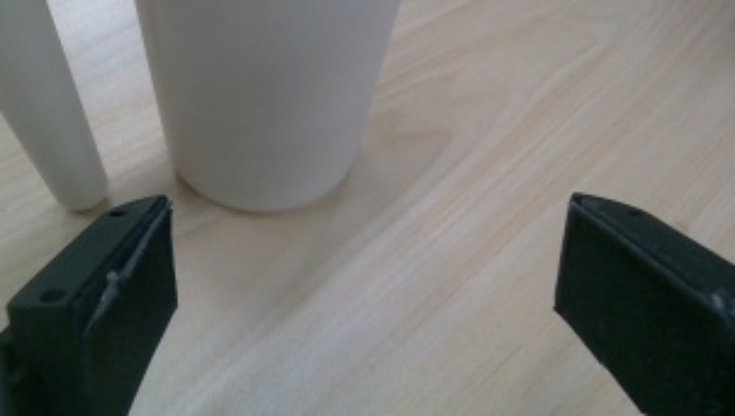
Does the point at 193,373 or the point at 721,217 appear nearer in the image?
the point at 193,373

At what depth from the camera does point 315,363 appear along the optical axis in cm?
15.8

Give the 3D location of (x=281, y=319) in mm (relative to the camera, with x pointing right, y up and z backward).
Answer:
(-27, -35, -163)

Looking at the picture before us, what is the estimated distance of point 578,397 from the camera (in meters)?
0.17

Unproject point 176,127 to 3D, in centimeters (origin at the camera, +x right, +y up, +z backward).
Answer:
(-5.9, 2.5, -15.6)

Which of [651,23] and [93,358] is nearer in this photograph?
[93,358]

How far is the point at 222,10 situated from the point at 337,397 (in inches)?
4.29

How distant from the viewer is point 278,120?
5.56 inches

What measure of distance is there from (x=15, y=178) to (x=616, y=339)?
18.4 centimetres

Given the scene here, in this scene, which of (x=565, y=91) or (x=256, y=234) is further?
(x=565, y=91)

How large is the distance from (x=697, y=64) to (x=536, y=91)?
3.77 inches

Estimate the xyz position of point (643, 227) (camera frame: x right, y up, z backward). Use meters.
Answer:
(0.042, -0.003, -0.085)

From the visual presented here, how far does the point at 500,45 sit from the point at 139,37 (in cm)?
16.8

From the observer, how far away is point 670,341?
0.243ft

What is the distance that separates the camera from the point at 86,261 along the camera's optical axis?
68mm

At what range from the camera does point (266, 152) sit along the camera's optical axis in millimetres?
152

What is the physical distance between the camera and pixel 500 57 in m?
0.26

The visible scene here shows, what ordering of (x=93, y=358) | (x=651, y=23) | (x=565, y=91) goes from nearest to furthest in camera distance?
(x=93, y=358) → (x=565, y=91) → (x=651, y=23)

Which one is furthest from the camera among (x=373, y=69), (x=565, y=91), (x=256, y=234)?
(x=565, y=91)

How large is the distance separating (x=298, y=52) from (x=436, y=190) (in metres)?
0.10

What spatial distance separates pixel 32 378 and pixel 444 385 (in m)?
0.12

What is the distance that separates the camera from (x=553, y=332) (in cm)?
17.9

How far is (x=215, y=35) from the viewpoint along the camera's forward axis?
117 millimetres
